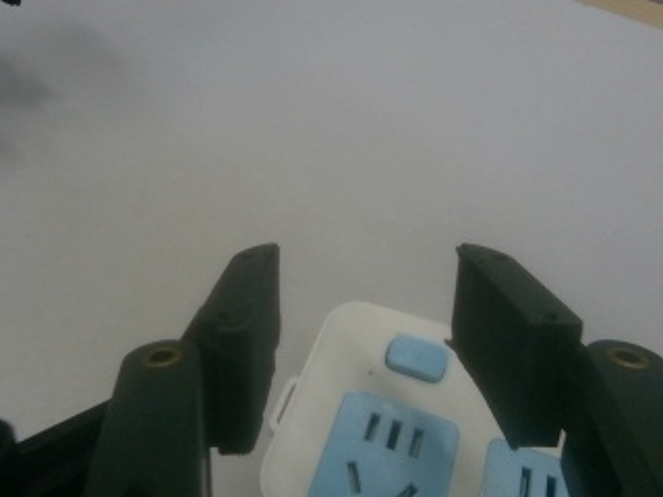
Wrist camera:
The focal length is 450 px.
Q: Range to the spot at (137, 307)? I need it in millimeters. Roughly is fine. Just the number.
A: 187
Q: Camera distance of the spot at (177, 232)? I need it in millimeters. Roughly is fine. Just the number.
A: 211
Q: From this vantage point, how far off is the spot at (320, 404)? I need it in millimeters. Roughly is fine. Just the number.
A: 131
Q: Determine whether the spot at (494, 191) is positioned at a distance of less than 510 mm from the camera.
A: Yes
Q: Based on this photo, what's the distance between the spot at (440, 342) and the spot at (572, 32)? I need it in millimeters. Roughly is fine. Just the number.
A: 295
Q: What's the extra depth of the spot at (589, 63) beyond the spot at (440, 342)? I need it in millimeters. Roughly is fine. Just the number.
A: 155
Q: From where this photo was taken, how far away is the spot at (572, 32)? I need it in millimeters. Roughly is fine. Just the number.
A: 324
